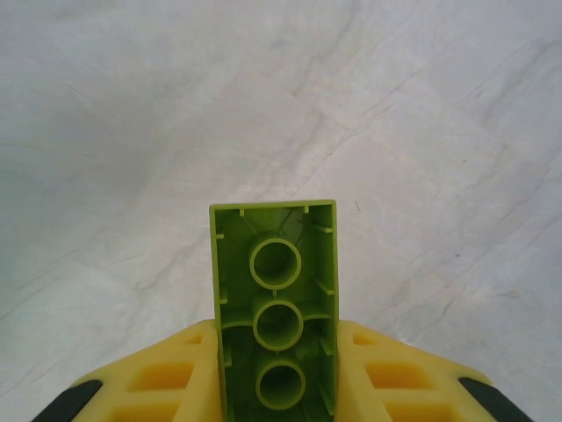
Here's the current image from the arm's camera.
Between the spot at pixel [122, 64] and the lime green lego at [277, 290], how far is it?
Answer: About 6.9 in.
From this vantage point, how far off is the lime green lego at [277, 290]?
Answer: About 3.7 in.
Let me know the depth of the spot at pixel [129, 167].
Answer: About 7.7 in.
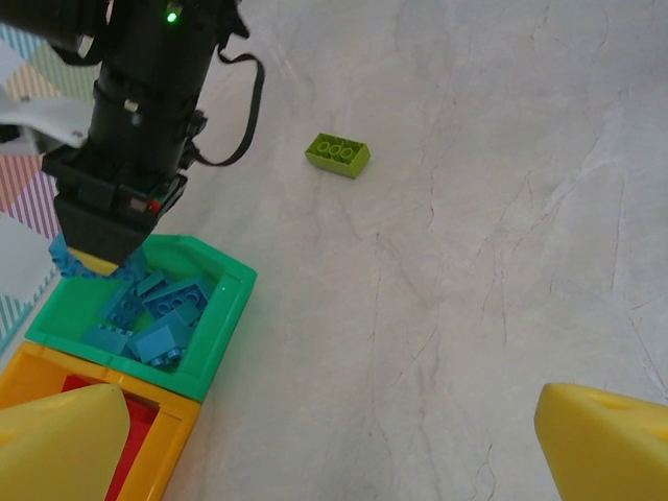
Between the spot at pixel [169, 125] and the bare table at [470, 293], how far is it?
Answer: About 9.7 in.
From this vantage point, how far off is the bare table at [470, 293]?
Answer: About 12.6 in.
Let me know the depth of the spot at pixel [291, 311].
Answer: About 14.7 in.
